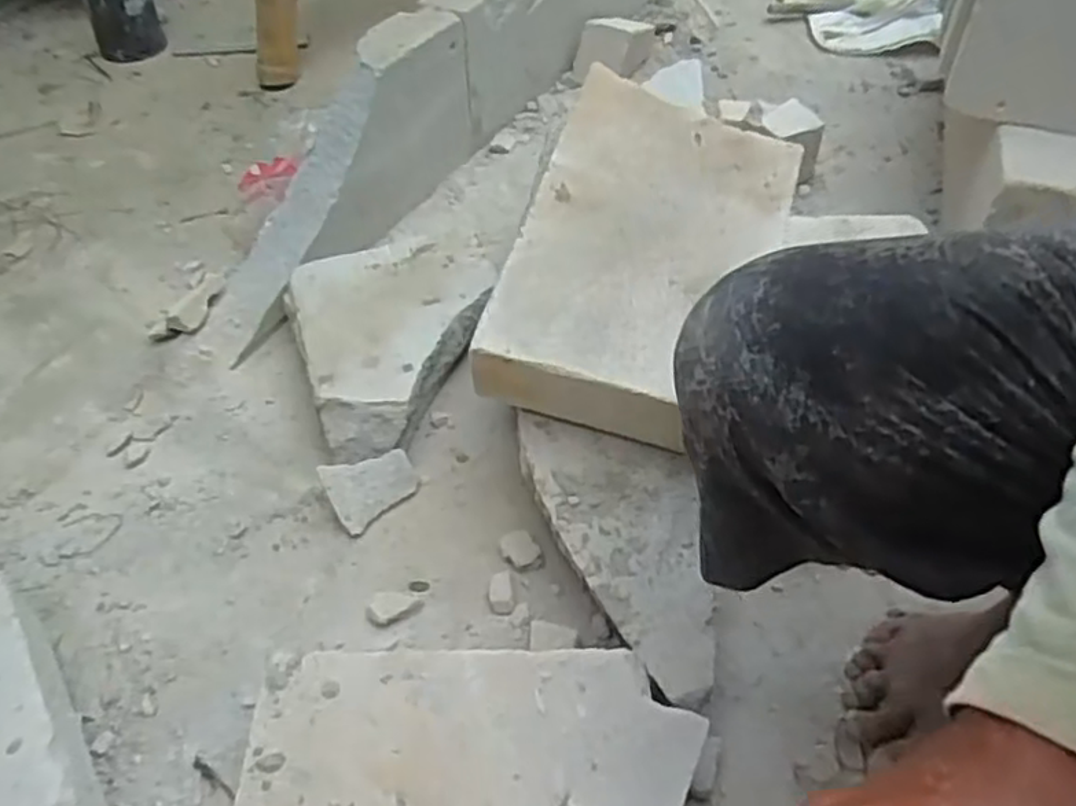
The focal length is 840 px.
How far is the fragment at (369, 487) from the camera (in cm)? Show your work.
Edges: (330, 506), (412, 464)
Real size ≈ 7.9 cm
Apparent size = sqrt((412 - 330)^2 + (506 - 464)^2) = 92 px
Distance from the camera = focal length * real size / apparent size = 840 * 7.9 / 92 = 72.1 cm
